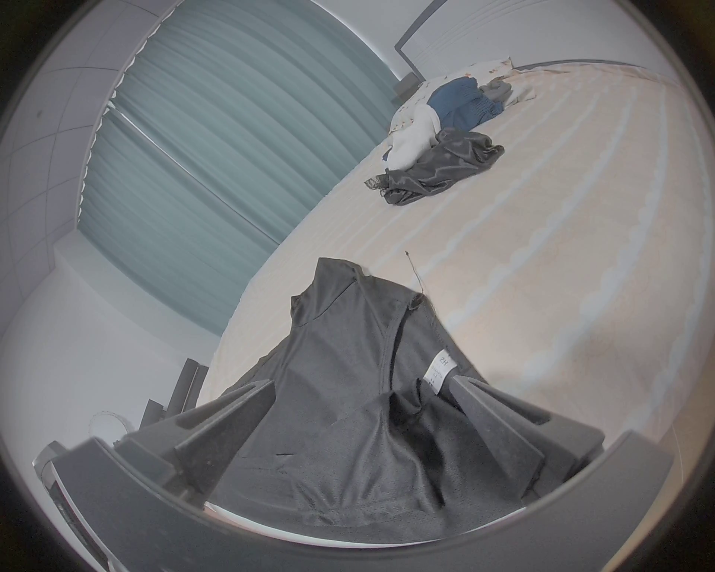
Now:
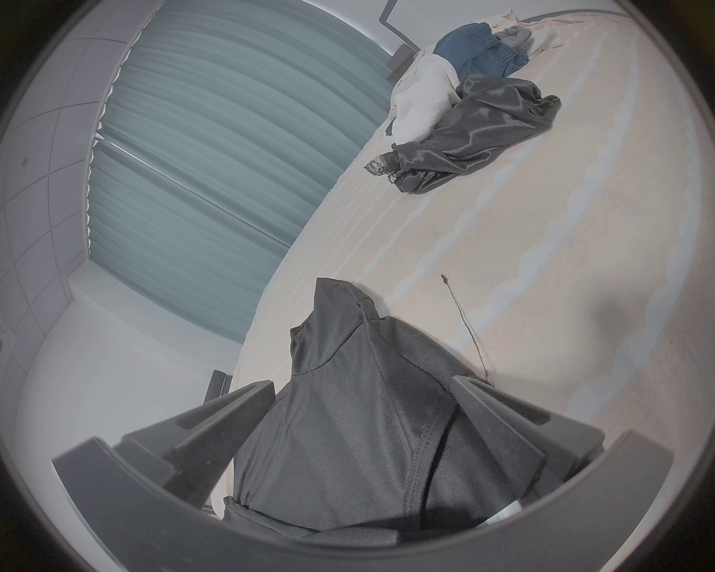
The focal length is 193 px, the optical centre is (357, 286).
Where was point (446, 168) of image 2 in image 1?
[418, 190]
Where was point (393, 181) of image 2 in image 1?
[383, 195]
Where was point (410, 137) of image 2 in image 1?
[398, 166]
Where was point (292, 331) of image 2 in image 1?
[292, 298]
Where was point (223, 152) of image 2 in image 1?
[230, 145]
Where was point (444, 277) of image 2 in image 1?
[406, 252]
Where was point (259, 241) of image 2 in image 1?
[250, 234]
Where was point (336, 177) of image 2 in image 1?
[332, 185]
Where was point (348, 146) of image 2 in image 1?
[346, 158]
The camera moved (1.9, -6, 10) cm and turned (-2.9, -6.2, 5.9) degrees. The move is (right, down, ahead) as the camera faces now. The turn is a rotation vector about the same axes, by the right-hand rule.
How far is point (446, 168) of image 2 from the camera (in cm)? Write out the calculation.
In image 1: (418, 190)
Lens distortion: too large to triangulate
Depth ≈ 18.7 cm
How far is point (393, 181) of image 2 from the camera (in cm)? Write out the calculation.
In image 1: (383, 195)
Lens distortion: too large to triangulate
Depth ≈ 27.2 cm
